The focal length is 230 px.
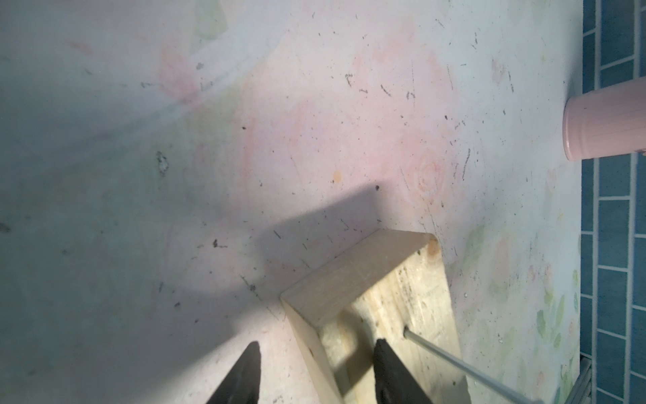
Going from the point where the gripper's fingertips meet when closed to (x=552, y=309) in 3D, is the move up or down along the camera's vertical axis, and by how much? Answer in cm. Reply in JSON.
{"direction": "down", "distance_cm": 8.2}

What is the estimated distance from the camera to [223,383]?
0.236ft

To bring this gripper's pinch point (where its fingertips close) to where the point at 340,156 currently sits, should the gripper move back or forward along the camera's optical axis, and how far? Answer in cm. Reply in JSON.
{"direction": "forward", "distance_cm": 3.3}

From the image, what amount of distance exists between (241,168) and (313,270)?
0.06 metres

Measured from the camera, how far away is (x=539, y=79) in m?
0.28

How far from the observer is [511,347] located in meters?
0.27

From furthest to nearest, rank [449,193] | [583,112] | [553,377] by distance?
[553,377], [583,112], [449,193]

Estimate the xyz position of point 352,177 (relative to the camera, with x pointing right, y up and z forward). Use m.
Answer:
(0.021, 0.021, 0.133)

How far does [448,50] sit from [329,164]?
0.479 ft

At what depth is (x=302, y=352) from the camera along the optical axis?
0.380 ft

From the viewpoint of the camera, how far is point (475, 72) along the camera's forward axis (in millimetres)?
200

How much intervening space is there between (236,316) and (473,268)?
216mm

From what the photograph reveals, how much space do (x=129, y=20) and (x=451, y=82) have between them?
0.20 meters

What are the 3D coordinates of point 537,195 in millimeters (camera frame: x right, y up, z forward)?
(286, 26, 291)

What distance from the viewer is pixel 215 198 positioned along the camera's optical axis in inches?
3.81

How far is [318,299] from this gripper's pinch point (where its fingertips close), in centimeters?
1.7

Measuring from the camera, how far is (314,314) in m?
0.09

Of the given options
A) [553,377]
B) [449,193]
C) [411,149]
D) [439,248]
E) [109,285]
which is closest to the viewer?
[109,285]

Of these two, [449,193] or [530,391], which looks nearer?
[449,193]

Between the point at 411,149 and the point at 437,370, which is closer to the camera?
the point at 437,370

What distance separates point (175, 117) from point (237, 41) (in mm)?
42

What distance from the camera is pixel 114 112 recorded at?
79 millimetres

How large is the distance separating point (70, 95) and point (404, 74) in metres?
0.17

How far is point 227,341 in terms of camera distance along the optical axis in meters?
0.10

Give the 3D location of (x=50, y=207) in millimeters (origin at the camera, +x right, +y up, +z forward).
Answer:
(-85, 3, 72)

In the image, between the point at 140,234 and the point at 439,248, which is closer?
the point at 140,234

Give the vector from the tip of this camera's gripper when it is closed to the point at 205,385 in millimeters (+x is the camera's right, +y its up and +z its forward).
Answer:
(-48, -17, 2)
